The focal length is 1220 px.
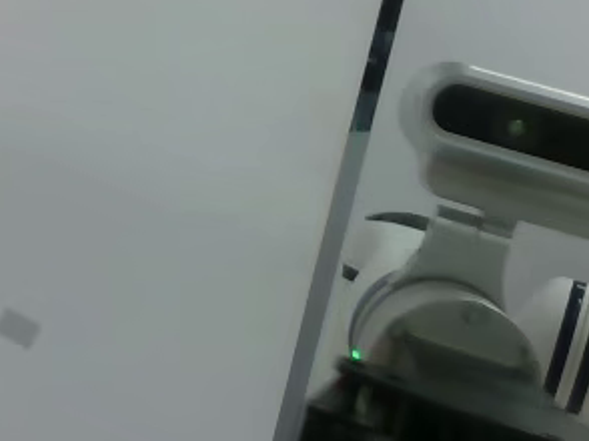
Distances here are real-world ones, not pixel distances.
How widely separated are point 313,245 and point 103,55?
20.3 cm

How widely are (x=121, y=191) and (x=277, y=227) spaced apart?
113 mm

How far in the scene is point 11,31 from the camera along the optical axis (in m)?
0.864

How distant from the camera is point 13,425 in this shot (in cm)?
81.0

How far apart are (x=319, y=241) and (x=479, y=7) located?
742 millimetres

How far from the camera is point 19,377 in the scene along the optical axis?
32.16 inches

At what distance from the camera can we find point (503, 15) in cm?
151.6

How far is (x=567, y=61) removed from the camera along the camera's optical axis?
1510 millimetres

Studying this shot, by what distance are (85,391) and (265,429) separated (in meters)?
0.126

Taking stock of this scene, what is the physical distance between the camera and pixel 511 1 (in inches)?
59.84

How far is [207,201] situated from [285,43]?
0.131 meters

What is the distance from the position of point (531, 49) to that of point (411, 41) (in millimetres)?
142

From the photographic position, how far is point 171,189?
854mm

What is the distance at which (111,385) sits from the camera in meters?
0.822

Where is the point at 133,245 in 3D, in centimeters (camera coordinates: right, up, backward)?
(-11.2, -1.7, -84.3)

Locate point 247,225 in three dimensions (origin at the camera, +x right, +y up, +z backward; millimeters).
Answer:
(-33, -3, -856)

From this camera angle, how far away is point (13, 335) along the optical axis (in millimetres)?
822

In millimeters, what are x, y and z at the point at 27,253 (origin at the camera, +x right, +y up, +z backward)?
(-185, -23, -834)
